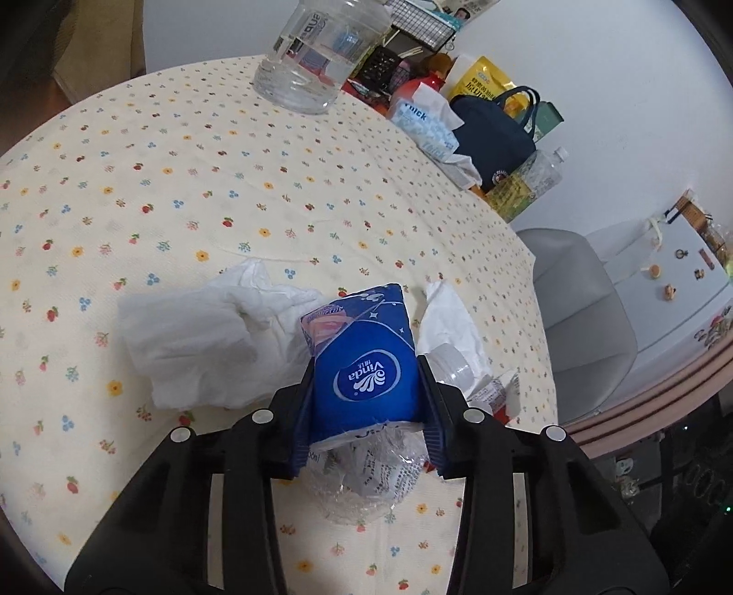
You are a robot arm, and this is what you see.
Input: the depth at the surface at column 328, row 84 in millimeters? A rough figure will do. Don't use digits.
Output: Two hundred seventy-seven millimetres
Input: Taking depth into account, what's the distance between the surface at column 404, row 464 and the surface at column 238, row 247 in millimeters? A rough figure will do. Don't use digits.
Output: One hundred fifty-four millimetres
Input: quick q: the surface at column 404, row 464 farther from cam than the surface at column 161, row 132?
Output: No
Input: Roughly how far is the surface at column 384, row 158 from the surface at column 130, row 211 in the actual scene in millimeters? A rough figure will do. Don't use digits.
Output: Three hundred fifteen millimetres
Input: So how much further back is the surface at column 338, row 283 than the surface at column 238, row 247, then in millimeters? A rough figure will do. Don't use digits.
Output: Thirty-three millimetres
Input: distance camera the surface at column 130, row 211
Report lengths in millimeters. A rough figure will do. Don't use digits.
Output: One hundred twenty millimetres
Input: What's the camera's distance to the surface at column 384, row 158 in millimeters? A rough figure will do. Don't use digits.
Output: Three hundred fifty-one millimetres
